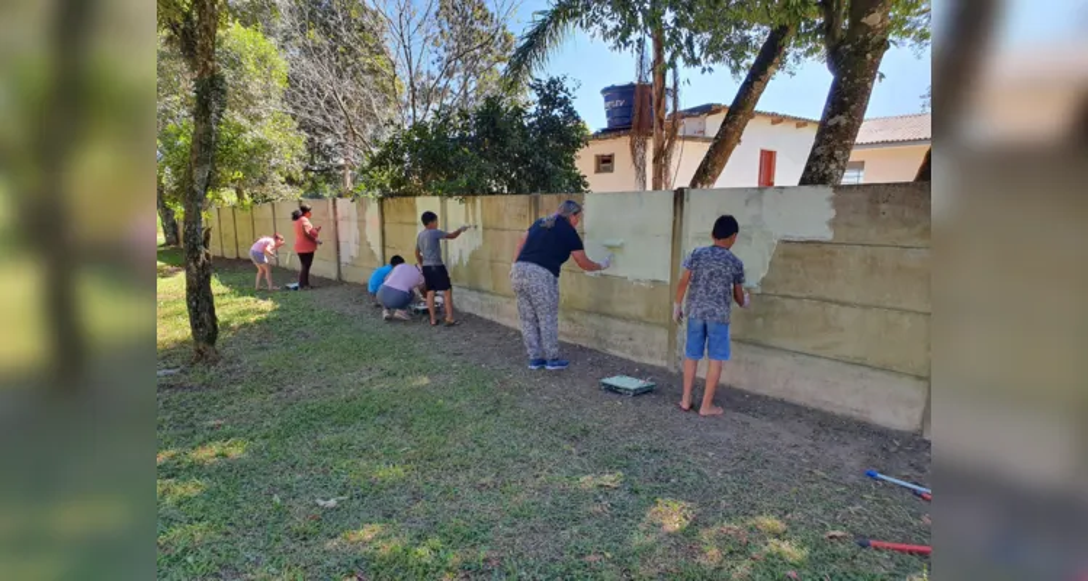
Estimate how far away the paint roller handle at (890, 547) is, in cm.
277.1
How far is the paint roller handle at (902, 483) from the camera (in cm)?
346.7
